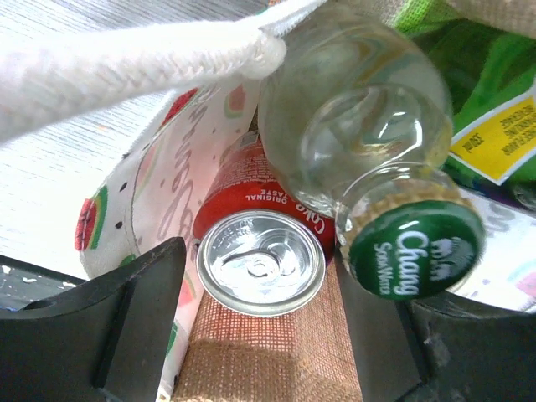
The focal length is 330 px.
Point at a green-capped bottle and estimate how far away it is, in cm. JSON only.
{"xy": [410, 234], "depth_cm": 6.4}
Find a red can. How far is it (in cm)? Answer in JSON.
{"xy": [244, 186], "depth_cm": 12.5}
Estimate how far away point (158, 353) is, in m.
0.115
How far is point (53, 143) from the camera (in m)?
0.233
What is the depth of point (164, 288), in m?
0.122
